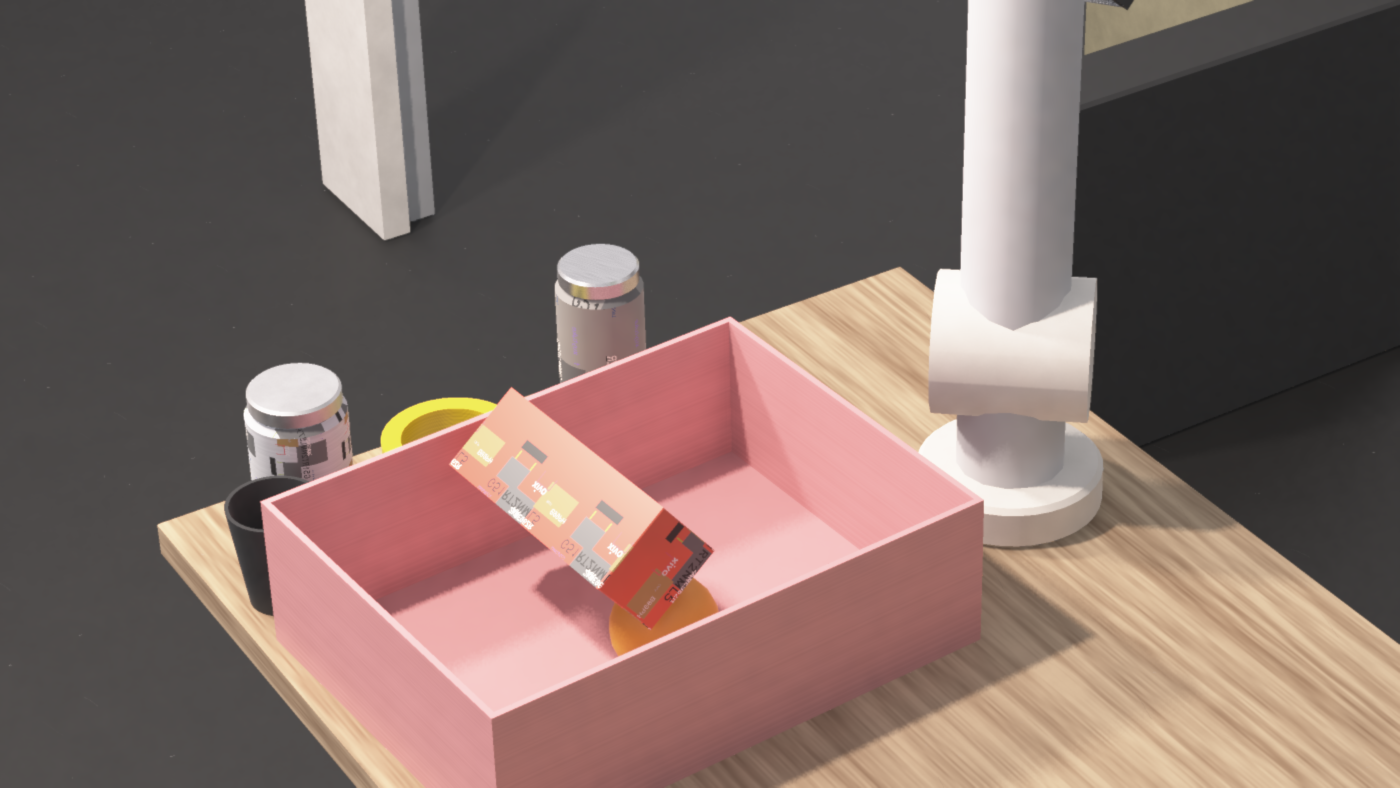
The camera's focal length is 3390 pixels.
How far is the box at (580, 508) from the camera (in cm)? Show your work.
Physical size ≈ 7.0 cm
Endpoints: (549, 548), (613, 468)
Size in the image = √((613 − 549)² + (548 − 468)²) = 102 px
Depth = focal length × physical size ÷ size in the image = 3390 × 7.0 ÷ 102 = 232.6 cm
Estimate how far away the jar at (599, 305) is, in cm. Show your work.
Physical size ≈ 9.3 cm
Endpoints: (596, 244), (603, 366)
Size in the image = √((603 − 596)² + (366 − 244)²) = 122 px
Depth = focal length × physical size ÷ size in the image = 3390 × 9.3 ÷ 122 = 258.4 cm
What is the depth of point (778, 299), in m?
4.030
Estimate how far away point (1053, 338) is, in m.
2.416
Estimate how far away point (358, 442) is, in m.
3.796
